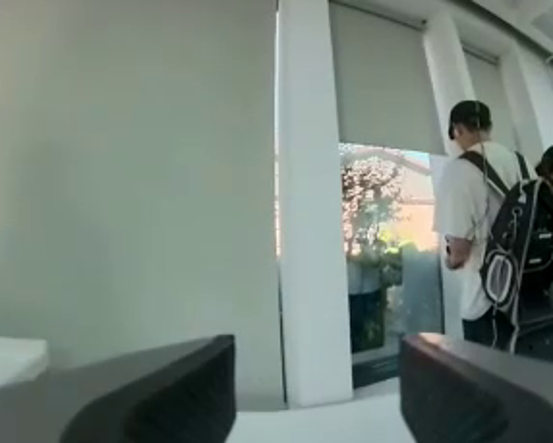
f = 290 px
<question>Depth reading at the point at x=372, y=136? Reply in plain English.</question>
<answer>Its depth is about 1.33 m.</answer>
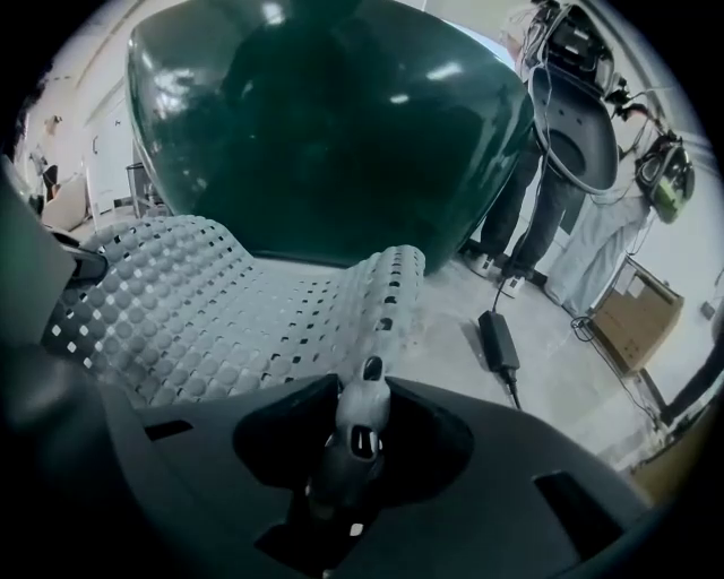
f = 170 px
<question>Depth reading at the point at x=496, y=241? Reply in plain English.</question>
<answer>Its depth is about 0.54 m.</answer>
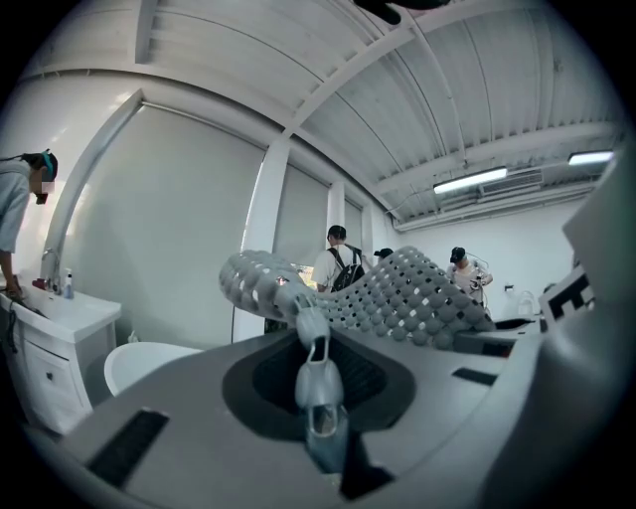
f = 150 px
<question>Depth reading at the point at x=206, y=254? Reply in plain English.</question>
<answer>Its depth is about 0.99 m.</answer>
